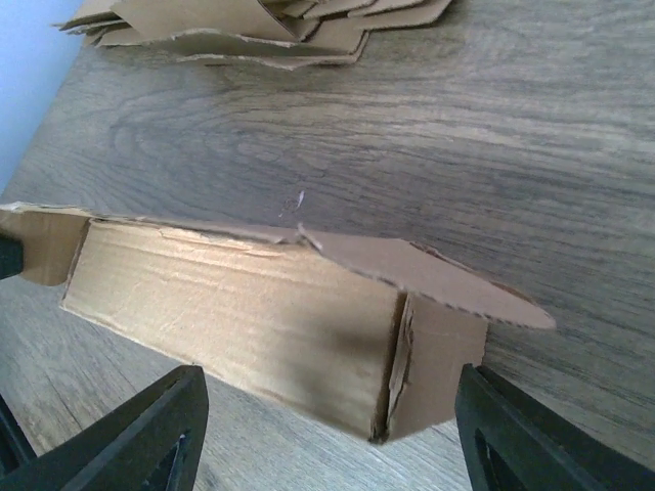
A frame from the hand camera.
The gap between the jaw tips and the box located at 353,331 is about 20 millimeters.
